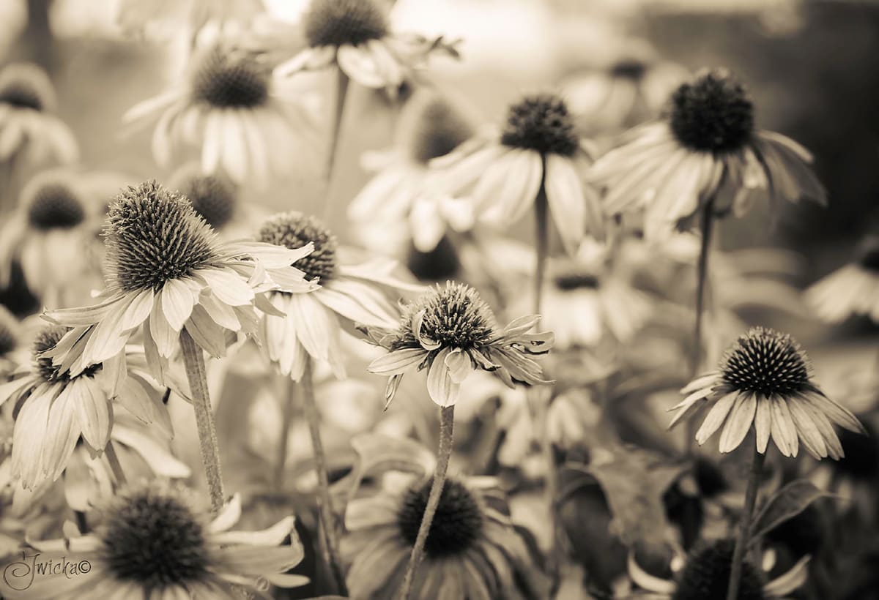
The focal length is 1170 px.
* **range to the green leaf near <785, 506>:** 39.6 cm
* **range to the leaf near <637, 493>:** 43.2 cm
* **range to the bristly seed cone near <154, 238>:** 33.6 cm
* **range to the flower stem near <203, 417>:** 34.1 cm
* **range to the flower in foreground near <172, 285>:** 33.3 cm
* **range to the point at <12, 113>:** 58.2 cm
